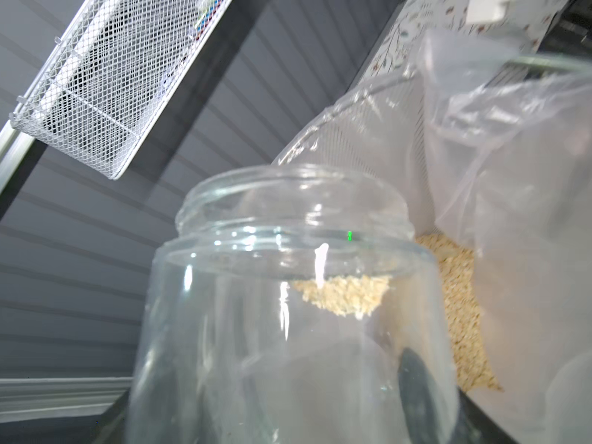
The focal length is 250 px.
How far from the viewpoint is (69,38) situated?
323mm

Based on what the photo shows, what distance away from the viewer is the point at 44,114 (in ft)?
1.009

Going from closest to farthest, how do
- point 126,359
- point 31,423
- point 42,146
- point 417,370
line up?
point 417,370 → point 42,146 → point 31,423 → point 126,359

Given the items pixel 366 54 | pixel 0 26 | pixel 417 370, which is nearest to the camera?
pixel 417 370

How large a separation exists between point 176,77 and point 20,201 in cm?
29.7

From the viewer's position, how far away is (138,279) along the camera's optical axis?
517mm

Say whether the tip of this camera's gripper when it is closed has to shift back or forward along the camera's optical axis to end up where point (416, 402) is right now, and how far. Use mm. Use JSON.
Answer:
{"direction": "back", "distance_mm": 47}

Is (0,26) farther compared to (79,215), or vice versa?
(79,215)

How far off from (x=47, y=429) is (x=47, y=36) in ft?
2.024

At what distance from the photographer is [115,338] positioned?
53.4 centimetres

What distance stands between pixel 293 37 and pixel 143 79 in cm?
34.8

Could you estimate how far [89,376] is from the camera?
0.528m

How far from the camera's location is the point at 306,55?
57.7 centimetres

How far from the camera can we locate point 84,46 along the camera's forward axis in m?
0.327

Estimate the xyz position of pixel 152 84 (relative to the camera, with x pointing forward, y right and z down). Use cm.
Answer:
(33.9, -19.9, -17.9)

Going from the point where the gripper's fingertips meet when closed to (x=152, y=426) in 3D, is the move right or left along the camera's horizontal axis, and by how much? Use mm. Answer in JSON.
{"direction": "left", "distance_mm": 30}

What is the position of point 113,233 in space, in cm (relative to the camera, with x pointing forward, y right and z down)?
(45.6, -34.1, 2.0)

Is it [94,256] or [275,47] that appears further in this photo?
[275,47]

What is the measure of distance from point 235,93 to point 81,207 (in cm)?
33.9

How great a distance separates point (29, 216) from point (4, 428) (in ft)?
1.162

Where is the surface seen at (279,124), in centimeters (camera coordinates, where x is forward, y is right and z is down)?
(59.8, -4.1, -22.0)

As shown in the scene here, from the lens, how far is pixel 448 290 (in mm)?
367

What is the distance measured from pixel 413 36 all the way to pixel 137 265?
788mm

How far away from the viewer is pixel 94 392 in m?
0.527

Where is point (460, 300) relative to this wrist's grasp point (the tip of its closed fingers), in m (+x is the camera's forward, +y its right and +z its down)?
(0.258, 0.231, 0.052)

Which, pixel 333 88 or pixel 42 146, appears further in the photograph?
pixel 333 88

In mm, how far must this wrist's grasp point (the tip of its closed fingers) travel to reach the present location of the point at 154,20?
439
